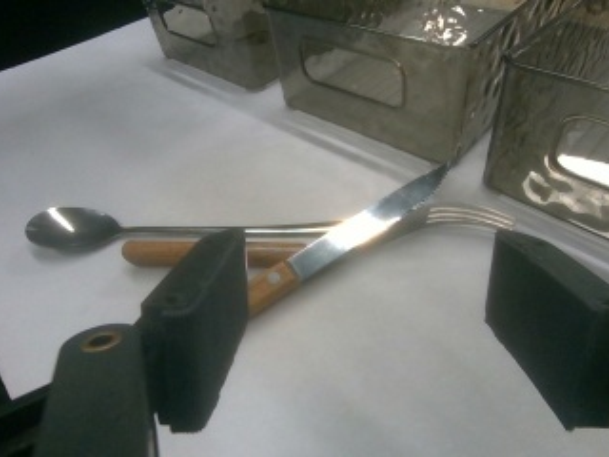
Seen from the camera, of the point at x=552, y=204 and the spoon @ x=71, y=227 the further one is the spoon @ x=71, y=227.
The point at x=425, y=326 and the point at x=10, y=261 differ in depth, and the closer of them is the point at x=425, y=326.
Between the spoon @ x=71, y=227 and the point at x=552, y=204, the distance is 26.7 cm.
